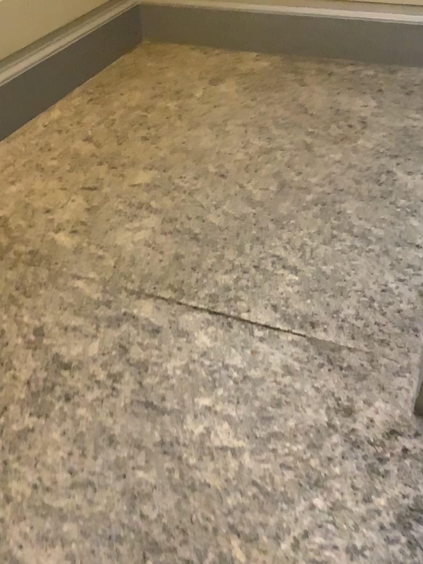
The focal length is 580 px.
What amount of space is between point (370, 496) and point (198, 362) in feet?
2.03

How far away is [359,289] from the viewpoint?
2031 millimetres

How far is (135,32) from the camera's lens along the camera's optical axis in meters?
3.95

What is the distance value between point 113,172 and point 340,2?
6.10 ft

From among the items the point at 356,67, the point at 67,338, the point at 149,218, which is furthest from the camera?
the point at 356,67

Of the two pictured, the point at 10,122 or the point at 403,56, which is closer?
the point at 10,122

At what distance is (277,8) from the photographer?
3584 mm

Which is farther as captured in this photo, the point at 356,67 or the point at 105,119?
the point at 356,67

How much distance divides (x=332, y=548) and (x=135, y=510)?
474mm

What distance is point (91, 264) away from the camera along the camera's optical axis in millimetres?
2192

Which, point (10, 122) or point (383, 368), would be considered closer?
point (383, 368)

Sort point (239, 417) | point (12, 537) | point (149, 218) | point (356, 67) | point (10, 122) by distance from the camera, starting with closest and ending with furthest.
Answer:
1. point (12, 537)
2. point (239, 417)
3. point (149, 218)
4. point (10, 122)
5. point (356, 67)

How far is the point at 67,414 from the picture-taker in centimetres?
168

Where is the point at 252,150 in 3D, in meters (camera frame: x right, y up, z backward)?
(0.20, 0.65, -2.82)

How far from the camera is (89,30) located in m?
3.50

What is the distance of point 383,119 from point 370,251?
114 centimetres

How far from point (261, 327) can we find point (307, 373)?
234mm

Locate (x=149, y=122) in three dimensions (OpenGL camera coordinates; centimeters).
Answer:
(-34, 87, -310)

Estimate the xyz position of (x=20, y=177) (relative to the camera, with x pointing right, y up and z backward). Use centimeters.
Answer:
(-91, 50, -271)

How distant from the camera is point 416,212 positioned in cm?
237

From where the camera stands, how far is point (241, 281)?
208 cm

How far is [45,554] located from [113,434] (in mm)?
343

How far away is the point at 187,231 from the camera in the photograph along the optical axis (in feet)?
7.62
